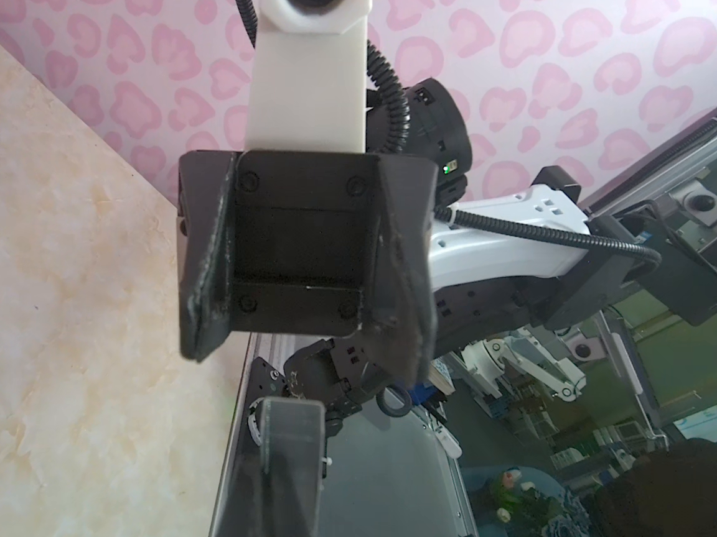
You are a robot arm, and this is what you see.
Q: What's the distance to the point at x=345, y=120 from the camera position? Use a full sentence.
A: Measured from the camera, the point at x=345, y=120 is 16.1 cm away.
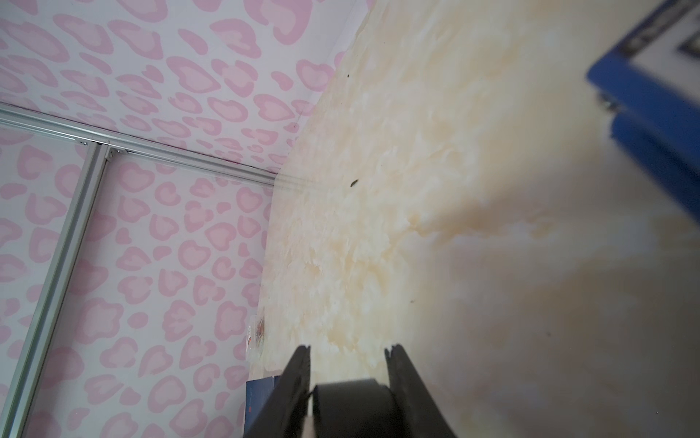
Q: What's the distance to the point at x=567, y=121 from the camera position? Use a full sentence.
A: Measured from the camera, the point at x=567, y=121 is 8.1 cm away.
